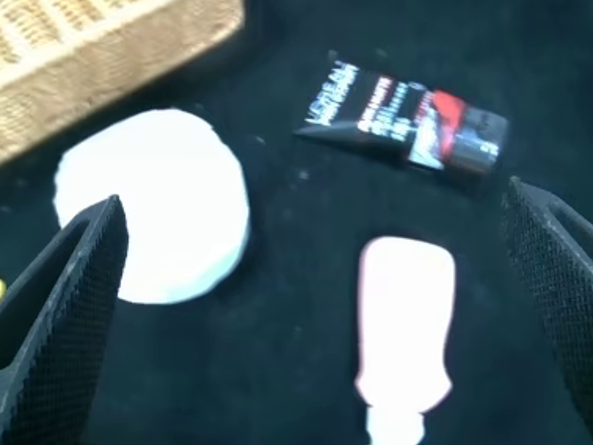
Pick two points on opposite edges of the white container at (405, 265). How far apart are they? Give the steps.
Actual size ≈ 4.8 cm
Edge pixels: (359, 343), (444, 346)
Size in pixels = √((444 − 359)² + (346 − 343)²) = 85 px
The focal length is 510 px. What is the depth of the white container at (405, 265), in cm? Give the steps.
Depth = focal length × actual size / size in pixels = 510 × 4.8 / 85 = 28.8 cm
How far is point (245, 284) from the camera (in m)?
0.297
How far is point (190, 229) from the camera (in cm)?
26.9
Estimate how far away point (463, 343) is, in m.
0.308
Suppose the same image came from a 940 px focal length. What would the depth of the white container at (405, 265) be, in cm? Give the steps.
Depth = focal length × actual size / size in pixels = 940 × 4.8 / 85 = 53.1 cm
